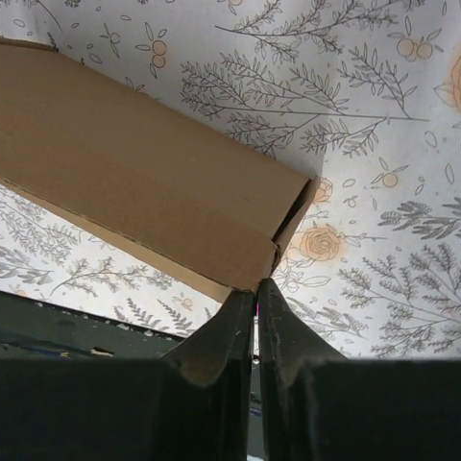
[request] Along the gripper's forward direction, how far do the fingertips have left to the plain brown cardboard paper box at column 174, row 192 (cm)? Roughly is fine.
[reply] 3 centimetres or so.
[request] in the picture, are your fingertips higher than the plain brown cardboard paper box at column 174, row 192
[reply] No.
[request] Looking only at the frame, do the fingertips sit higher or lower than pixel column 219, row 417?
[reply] In the frame, the fingertips appear higher than pixel column 219, row 417.
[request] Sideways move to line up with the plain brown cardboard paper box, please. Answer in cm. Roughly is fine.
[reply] About 3 centimetres left, I think.
